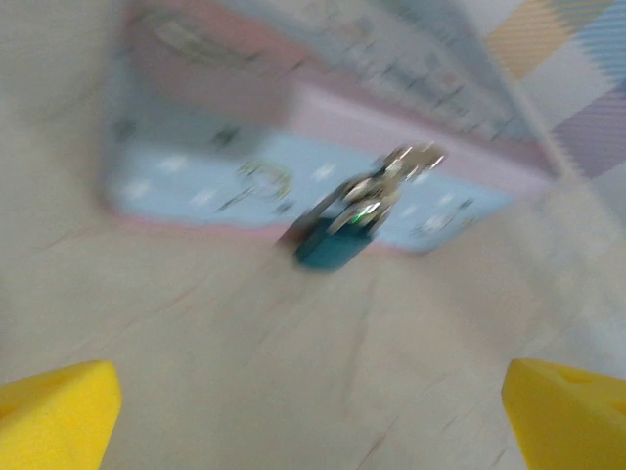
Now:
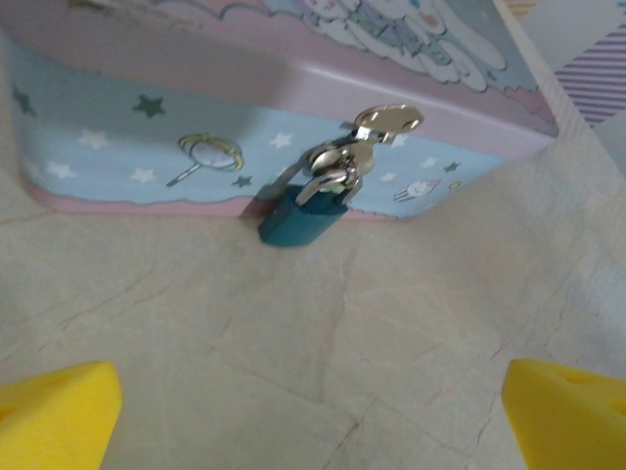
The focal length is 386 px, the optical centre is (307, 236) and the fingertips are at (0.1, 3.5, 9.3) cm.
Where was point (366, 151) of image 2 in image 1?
[395, 182]
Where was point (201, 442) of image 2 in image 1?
[235, 449]
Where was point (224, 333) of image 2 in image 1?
[258, 346]
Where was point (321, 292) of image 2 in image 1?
[346, 315]
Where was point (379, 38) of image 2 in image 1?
[408, 91]
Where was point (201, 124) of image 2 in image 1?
[262, 153]
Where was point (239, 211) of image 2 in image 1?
[276, 237]
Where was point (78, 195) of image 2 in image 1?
[149, 209]
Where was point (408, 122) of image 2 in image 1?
[434, 157]
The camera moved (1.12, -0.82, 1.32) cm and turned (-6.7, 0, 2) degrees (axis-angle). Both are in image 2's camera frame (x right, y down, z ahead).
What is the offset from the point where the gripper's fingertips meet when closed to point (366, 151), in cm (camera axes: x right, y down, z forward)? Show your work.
In image 1: (395, 182)
Lens distortion: small
Without the rotation = (395, 182) rotated by (6.7, 0, -2) degrees = (394, 132)
Disparity in x = 394 - 366 = 28 px
Pixels from centre = 394 - 307 = 87 px
Depth = (focal length × move right - pixels from centre × move ahead) / disparity = (386 × 1.12 - 87 × 1.32) / 28 = (432.32 - 114.84) / 28 = 317.48 / 28 = 11.3 cm
Right of the camera = (x - centre x) × depth / focal length = (366 - 307) × 11.3 / 386 = 1.7 cm
Down from the camera = (y - centre y) × depth / focal length = (151 - 236) × 11.3 / 386 = -2.5 cm
Offset = (right, down, depth) - fingertips = (1.7, -2.5, 11.3) - (0.1, 3.5, 9.3) = (1.6, -6.0, 2.0) cm
Is that point where the fingertips would close? no
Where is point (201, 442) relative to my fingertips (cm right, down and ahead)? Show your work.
In image 1: (235, 449)
Lens distortion: small
Without the rotation = (235, 449) rotated by (6.7, 0, -2) degrees = (245, 396)
Disparity in y = 396 - 442 = -46 px
Pixels from centre = 396 - 236 = 160 px
Depth = (focal length × move down - pixels from centre × move ahead) / disparity = (386 × (-0.82) - 160 × 1.32) / (-46) = (-316.52 - 211.2) / (-46) = -527.72 / (-46) = 11.5 cm
Right of the camera = (x - centre x) × depth / focal length = (201 - 307) × 11.5 / 386 = -3.2 cm
Down from the camera = (y - centre y) × depth / focal length = (442 - 236) × 11.5 / 386 = 6.1 cm
Offset = (right, down, depth) - fingertips = (-3.2, 6.1, 11.5) - (0.1, 3.5, 9.3) = (-3.3, 2.6, 2.2) cm
Is that point where the fingertips would close? no
